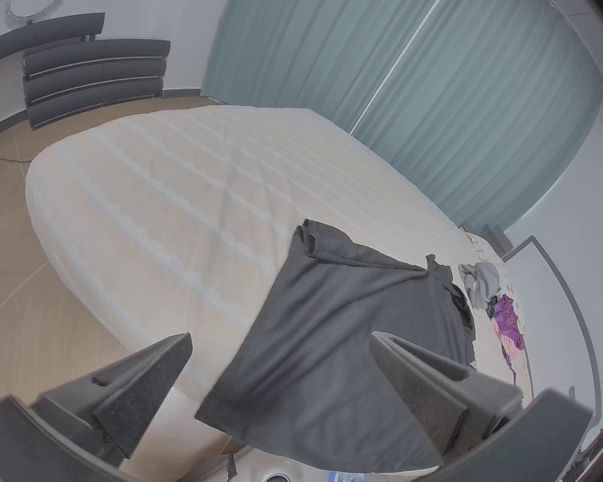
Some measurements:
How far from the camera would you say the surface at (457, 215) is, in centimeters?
151.4 centimeters.
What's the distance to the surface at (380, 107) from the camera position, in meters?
1.280 meters.
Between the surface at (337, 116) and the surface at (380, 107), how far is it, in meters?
0.348 meters.
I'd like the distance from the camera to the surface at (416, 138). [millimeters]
1314 millimeters.
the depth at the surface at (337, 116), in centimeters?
143.4 centimeters.
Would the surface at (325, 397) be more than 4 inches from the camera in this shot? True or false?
True.
